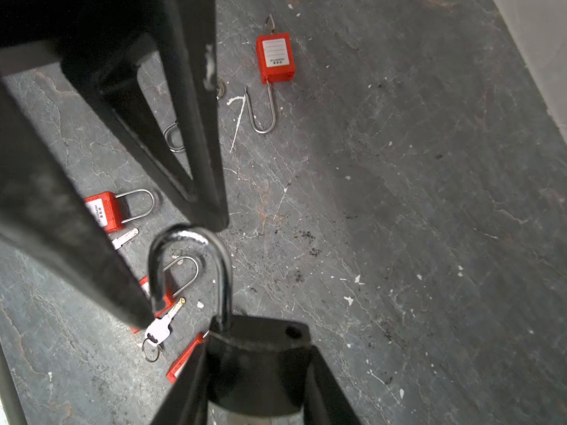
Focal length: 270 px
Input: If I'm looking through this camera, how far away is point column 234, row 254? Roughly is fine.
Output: 0.30 m
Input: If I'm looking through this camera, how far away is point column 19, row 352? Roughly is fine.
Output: 0.25 m
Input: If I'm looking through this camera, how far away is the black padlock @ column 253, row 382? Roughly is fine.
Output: 0.08 m
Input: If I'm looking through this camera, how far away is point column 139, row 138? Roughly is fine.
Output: 0.10 m
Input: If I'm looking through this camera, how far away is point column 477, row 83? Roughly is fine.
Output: 0.38 m
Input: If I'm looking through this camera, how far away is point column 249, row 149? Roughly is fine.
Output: 0.31 m
